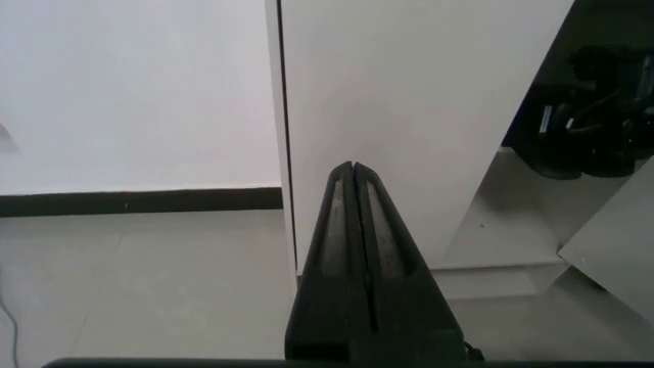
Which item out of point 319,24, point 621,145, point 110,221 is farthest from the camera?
point 110,221

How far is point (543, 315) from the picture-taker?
561mm

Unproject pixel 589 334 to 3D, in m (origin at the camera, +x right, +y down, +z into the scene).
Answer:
(0.443, 0.244, 0.543)

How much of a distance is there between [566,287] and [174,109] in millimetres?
742

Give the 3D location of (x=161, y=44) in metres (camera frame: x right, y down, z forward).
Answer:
(-0.221, -0.196, 0.447)

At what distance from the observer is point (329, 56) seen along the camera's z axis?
0.240 meters

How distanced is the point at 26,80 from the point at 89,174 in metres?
0.171

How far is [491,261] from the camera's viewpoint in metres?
0.491

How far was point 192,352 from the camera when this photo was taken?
49.9 cm

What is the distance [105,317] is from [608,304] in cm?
85.7

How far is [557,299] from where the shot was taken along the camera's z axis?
0.579 metres

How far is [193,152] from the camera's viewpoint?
0.564 m

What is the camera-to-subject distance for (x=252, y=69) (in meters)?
0.475

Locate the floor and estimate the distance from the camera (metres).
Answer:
(132, 276), 0.567 metres

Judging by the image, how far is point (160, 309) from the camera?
0.537 meters

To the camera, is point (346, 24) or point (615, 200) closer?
point (346, 24)

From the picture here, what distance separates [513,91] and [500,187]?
0.340m

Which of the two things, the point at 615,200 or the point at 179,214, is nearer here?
the point at 615,200
